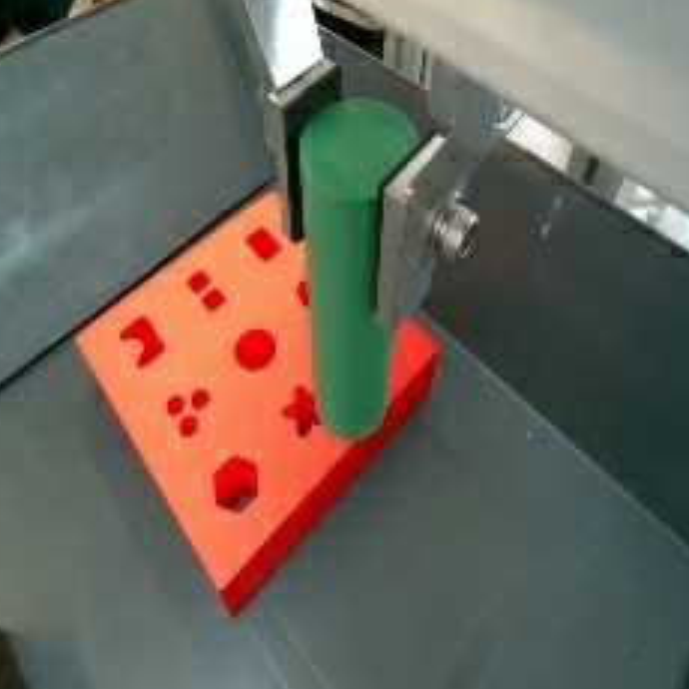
(1) the depth at the point at (103,241)? Answer in millimetres. Roughly is fine. Answer in JSON.
Solution: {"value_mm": 481}
(2) Which is closer to where the photo was taken from, the point at (259,211) or the point at (220,43)? Answer in JSON.
Solution: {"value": "point at (259,211)"}
(3) Which would the camera see as farther away: the point at (16,603) or the point at (148,351)? Answer in JSON.
Solution: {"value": "point at (148,351)"}
(4) Looking at this photo, would you say the point at (519,669) is nearer to the camera than the point at (582,498)? Answer in JSON.
Solution: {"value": true}
(5) Q: distance between the point at (103,241) and the point at (220,43)? Answer in millimetres. Roughly is fine. Answer in JSON.
Solution: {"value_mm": 231}
